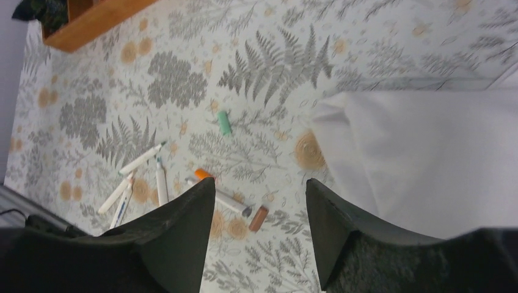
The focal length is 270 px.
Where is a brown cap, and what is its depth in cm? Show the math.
Pixel: (261, 213)
Opposite edges: (252, 231), (265, 207)
Size in the image = √((265 - 252)² + (231 - 207)²) = 27 px
True size ≈ 3.4 cm
Distance = focal length · true size / size in the image = 270 · 3.4 / 27 = 34.0 cm
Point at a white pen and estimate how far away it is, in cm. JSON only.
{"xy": [146, 155], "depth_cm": 42.3}
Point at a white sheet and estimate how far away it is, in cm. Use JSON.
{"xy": [419, 146], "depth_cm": 23.2}
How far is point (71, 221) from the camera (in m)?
0.509
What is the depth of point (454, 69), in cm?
24.9
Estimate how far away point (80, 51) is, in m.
0.518
